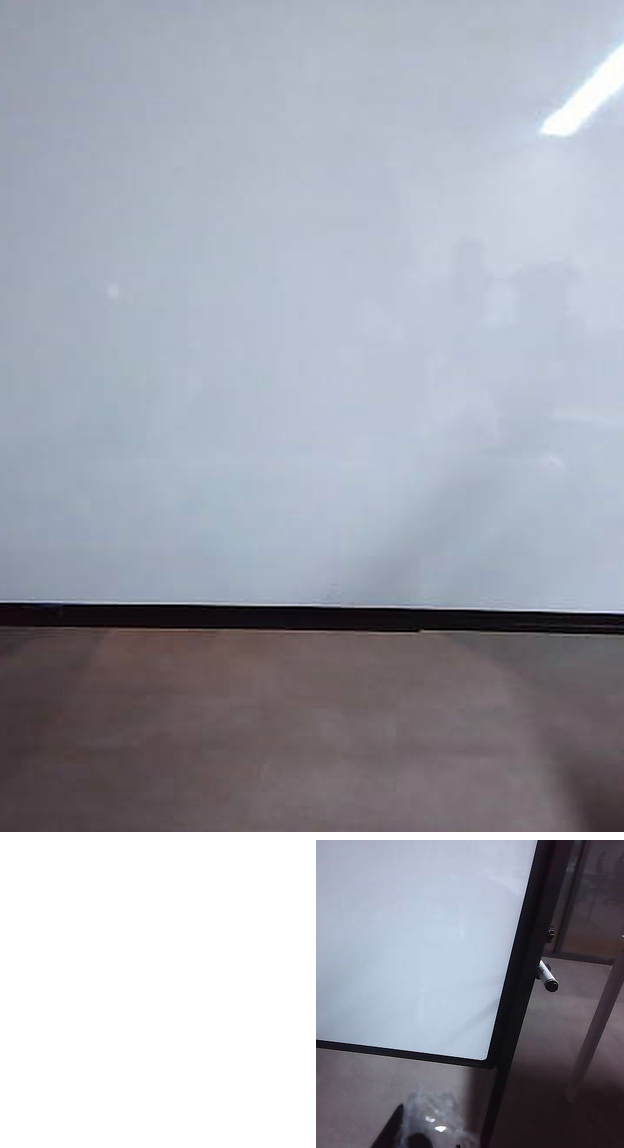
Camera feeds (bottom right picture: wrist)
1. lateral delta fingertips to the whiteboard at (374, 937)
83 millimeters to the left
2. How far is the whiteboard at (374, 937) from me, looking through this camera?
411 millimeters
